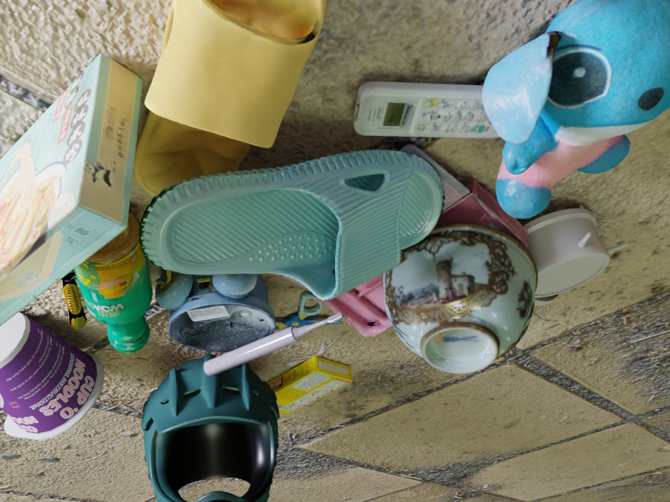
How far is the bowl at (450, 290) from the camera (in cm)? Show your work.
Opposite edges: (384, 298), (535, 299)
Real span across the view ≈ 14.8 cm
Span in pixels = √((535 - 384)² + (299 - 298)²) = 151 px
Focal length ≈ 640 px
Depth = focal length × real span / span in pixels = 640 × 14.8 / 151 = 62.7 cm
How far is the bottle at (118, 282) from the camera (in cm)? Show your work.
Opposite edges: (132, 213), (125, 353)
Real span across the view ≈ 14.4 cm
Span in pixels = √((132 - 125)² + (353 - 213)²) = 140 px
Depth = focal length × real span / span in pixels = 640 × 14.4 / 140 = 65.8 cm
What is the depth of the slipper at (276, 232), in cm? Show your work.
Opposite edges: (145, 255), (444, 203)
Real span across the view ≈ 24.6 cm
Span in pixels = √((444 - 145)² + (255 - 203)²) = 303 px
Depth = focal length × real span / span in pixels = 640 × 24.6 / 303 = 52.0 cm
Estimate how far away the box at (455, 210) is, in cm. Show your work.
Opposite edges: (457, 179), (363, 337)
Real span across the view ≈ 19.3 cm
Span in pixels = √((457 - 363)² + (337 - 179)²) = 184 px
Depth = focal length × real span / span in pixels = 640 × 19.3 / 184 = 67.1 cm
